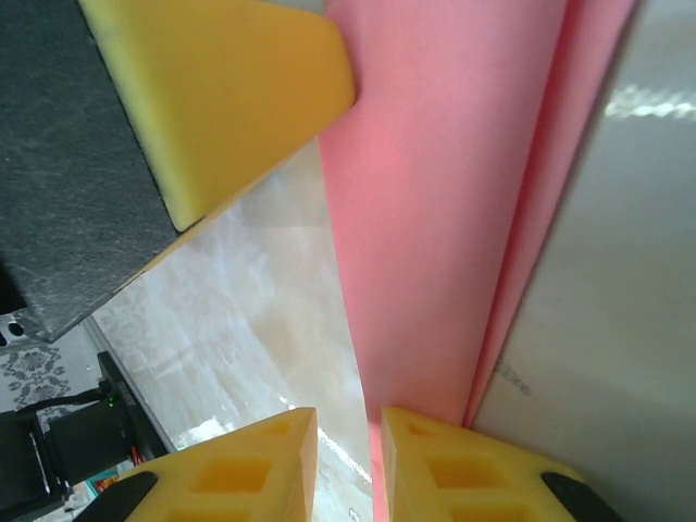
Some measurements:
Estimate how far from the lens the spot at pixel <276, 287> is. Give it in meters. 0.125 meters
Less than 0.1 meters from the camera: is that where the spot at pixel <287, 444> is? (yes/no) yes
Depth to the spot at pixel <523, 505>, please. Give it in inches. 2.2 inches
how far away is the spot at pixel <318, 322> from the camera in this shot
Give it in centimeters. 11.2 centimeters
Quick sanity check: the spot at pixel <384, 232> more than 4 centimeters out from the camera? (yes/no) yes
